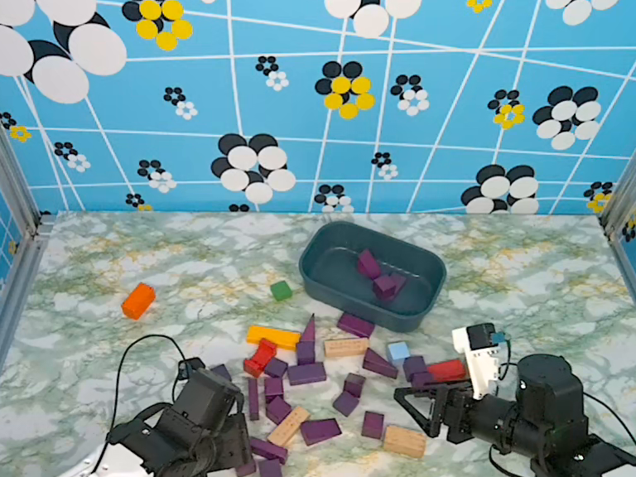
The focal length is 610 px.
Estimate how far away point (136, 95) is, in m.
1.060
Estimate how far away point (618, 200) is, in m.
1.210
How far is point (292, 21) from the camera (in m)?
0.957
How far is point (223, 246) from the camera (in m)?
1.192
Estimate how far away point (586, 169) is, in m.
1.176
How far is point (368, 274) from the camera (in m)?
1.124
